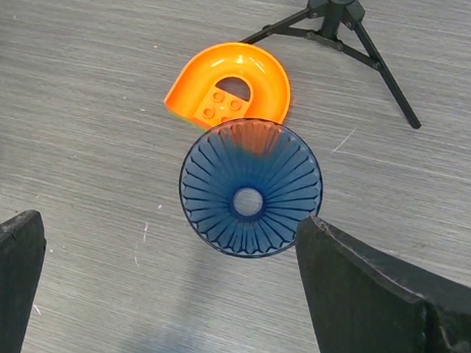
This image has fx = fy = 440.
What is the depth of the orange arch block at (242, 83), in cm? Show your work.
Real span ~ 9.7 cm
Opposite edges: (172, 88), (288, 80)
Span in pixels = sqrt((288 - 172)**2 + (88 - 80)**2) = 116 px
Depth = focal length * real span / span in pixels = 440 * 9.7 / 116 = 36.8 cm
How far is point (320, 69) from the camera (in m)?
0.388
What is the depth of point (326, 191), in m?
0.364
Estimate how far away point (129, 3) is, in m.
0.433
